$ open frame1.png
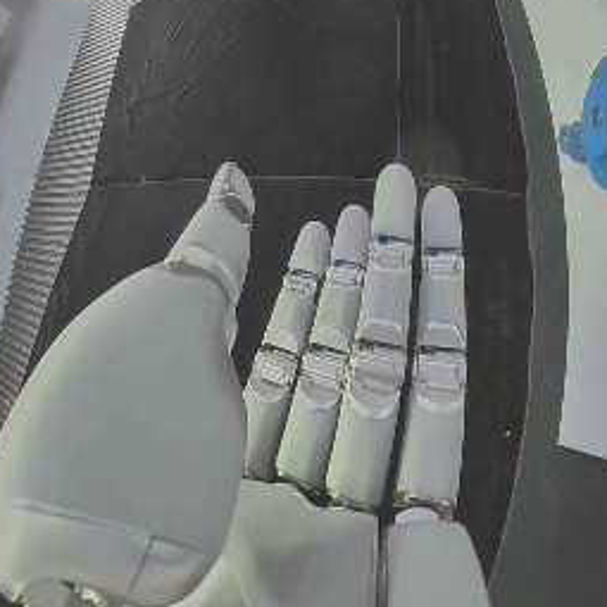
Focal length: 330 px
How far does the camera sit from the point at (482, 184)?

64.6 cm.

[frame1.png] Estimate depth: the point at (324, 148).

74.4 cm.

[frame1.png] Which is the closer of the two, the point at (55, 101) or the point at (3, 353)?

The point at (3, 353).

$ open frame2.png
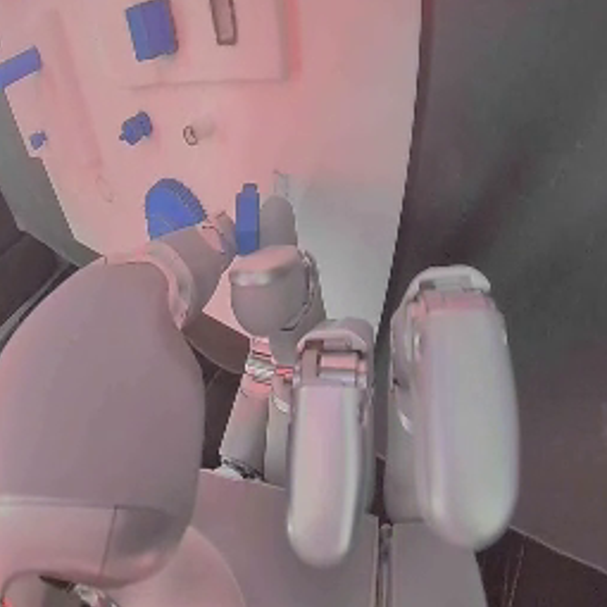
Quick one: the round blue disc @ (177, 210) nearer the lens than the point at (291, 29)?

No.

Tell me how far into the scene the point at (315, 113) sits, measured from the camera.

12.7 cm.

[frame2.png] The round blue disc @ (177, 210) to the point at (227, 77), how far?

7.8 cm.

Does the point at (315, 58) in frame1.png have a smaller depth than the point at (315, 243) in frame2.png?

No.

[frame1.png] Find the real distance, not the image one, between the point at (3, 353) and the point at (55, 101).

105.5 cm.

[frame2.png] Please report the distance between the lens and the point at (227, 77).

12.6 cm.

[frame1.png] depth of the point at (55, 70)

120.2 cm.

